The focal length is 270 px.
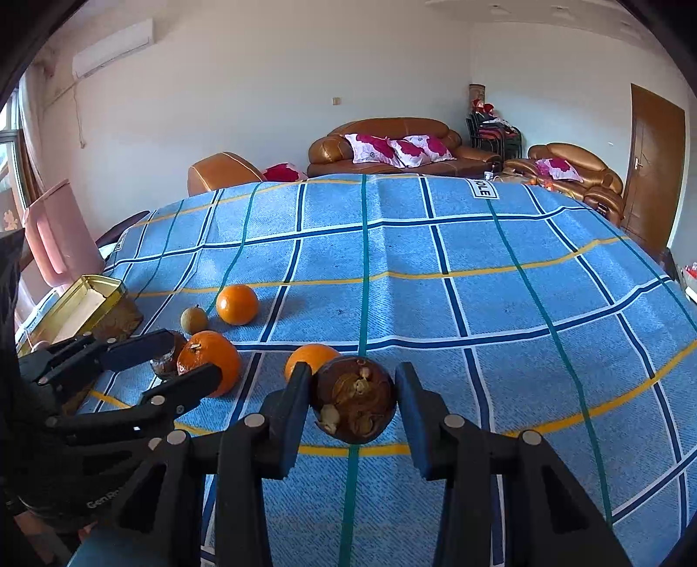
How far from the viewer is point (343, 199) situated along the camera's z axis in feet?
1.010

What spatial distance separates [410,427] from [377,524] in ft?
0.214

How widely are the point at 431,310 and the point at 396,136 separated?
2.861m

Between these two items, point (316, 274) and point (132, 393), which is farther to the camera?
point (316, 274)

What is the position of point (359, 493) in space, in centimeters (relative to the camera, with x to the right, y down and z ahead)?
(0.4, 9.9, 11.1)

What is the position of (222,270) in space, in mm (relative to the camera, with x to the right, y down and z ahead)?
(-150, -35, 285)

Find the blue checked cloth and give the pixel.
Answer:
(435,283)

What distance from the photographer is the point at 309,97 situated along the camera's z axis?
207.7cm

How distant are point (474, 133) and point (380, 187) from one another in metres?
3.883

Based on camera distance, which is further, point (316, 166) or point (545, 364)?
point (316, 166)

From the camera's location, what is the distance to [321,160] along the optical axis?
2266 mm

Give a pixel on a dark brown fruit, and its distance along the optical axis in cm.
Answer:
(354, 399), 10.3 cm

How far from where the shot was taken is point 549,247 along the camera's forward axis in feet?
0.752

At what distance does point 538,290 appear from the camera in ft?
0.659

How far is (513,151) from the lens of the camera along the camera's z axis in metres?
2.806

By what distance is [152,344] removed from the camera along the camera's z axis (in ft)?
0.460

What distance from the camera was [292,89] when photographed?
194.8 cm

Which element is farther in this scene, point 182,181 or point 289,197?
point 182,181

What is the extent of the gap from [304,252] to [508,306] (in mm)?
215
